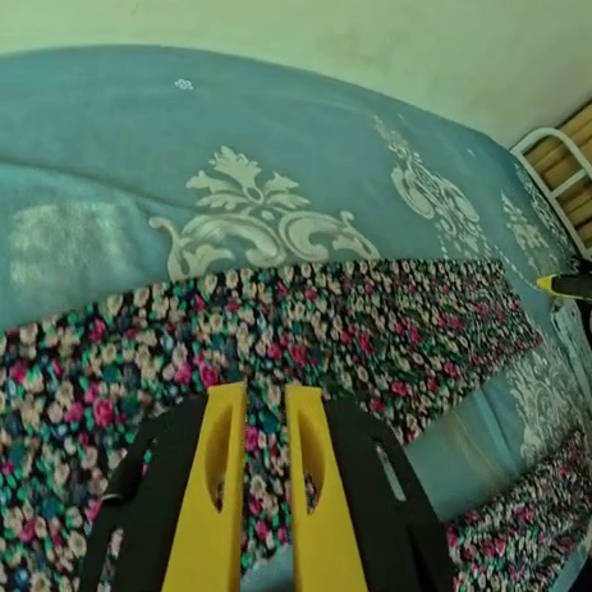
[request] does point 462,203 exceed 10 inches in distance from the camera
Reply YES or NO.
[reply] YES.
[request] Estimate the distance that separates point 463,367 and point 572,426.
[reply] 14.1 inches.
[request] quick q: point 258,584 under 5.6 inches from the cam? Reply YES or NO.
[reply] NO.
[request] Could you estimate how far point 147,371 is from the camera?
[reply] 8.9 inches.
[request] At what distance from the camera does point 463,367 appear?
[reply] 15.2 inches.
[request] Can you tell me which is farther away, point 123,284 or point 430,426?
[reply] Point 430,426.
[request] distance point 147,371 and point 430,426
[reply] 10.7 inches.
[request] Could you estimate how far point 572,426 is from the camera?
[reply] 20.2 inches.
